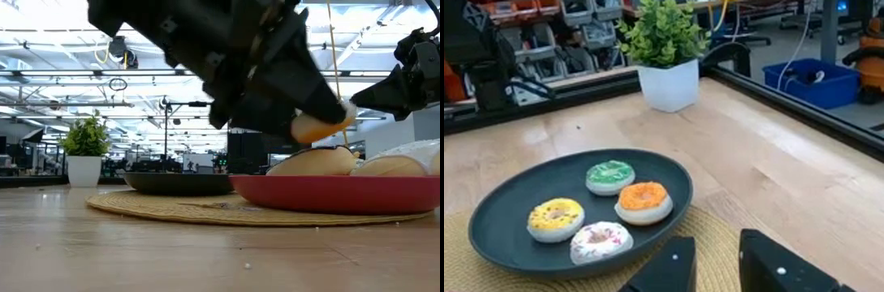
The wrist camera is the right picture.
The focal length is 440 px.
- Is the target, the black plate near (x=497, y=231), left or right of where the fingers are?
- Should be left.
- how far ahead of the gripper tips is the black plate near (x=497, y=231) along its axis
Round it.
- Still 9 inches.
